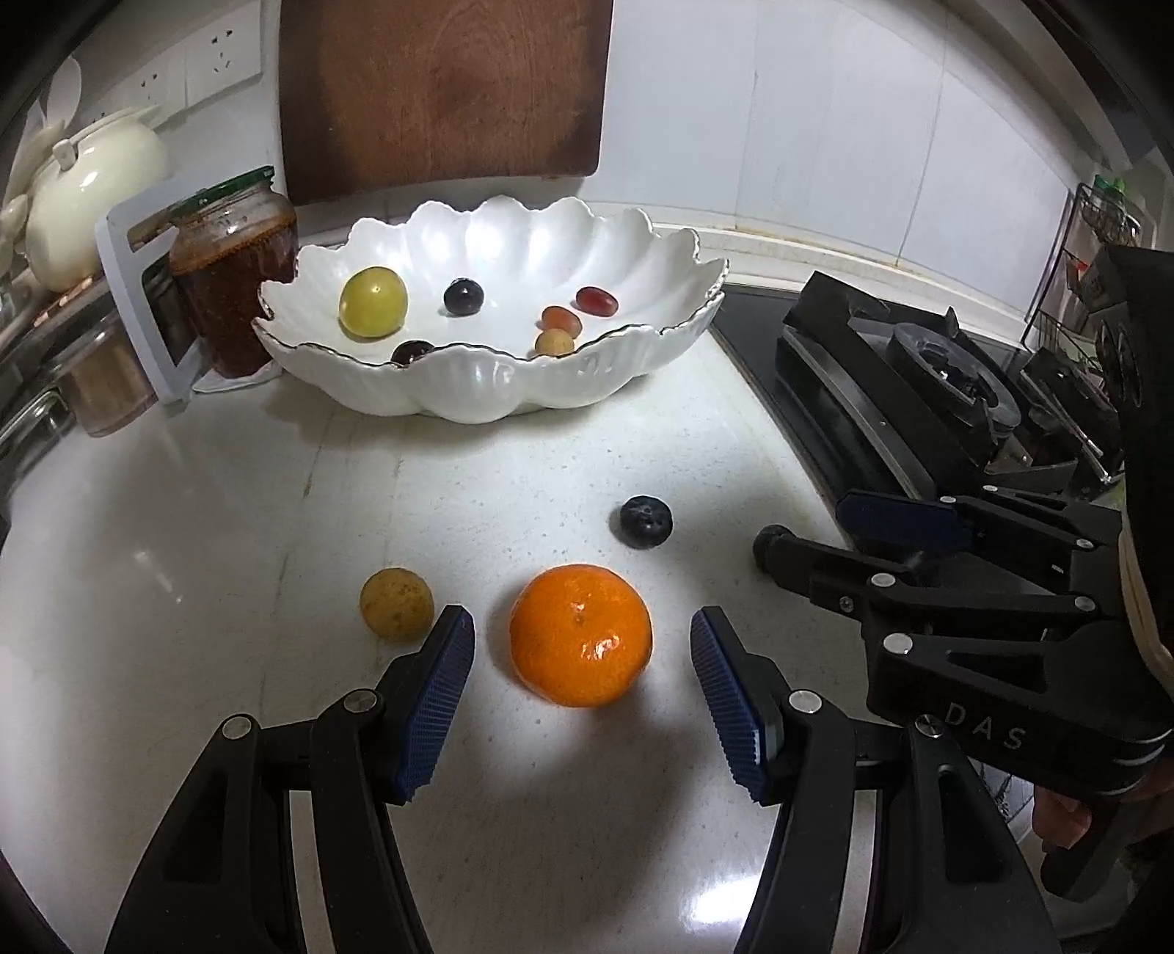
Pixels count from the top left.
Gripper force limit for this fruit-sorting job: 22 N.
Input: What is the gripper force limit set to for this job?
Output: 22 N
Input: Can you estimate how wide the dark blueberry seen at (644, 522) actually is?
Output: The dark blueberry seen at (644, 522): about 2.3 centimetres.
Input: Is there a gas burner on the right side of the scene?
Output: Yes, a gas burner is visible on the right.
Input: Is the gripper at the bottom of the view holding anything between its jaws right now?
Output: No, its jaws are open and not gripping anything.
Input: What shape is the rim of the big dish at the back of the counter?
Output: Scalloped, like petals
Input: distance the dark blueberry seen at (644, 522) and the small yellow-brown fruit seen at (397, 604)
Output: My estimate is 9.8 centimetres.
